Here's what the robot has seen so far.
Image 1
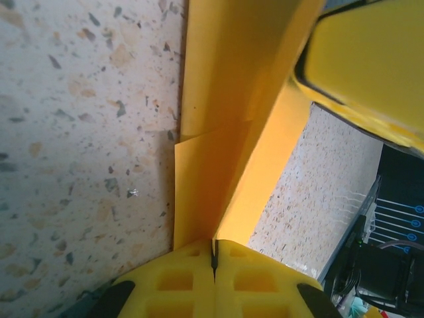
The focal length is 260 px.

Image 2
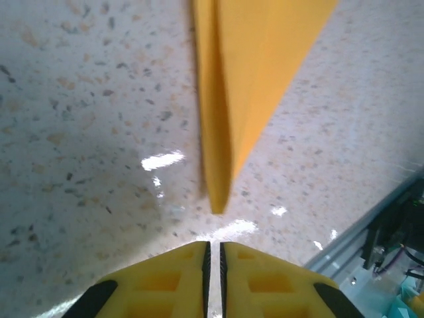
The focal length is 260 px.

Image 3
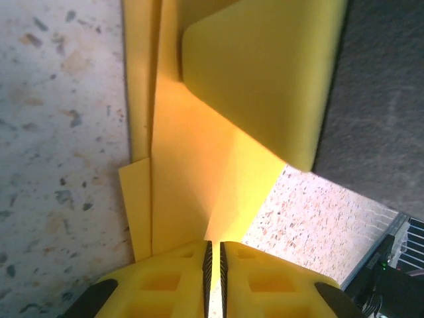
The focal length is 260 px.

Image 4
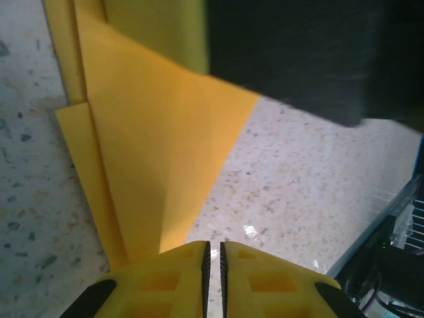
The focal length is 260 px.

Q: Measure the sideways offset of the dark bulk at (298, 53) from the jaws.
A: right: 1.6 cm
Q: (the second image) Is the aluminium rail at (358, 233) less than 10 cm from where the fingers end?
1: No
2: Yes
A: 1
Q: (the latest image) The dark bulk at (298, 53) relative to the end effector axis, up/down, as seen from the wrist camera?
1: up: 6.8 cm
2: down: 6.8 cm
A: 1
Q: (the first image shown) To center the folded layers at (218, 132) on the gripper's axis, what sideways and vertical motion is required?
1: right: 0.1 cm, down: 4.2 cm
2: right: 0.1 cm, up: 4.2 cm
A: 2
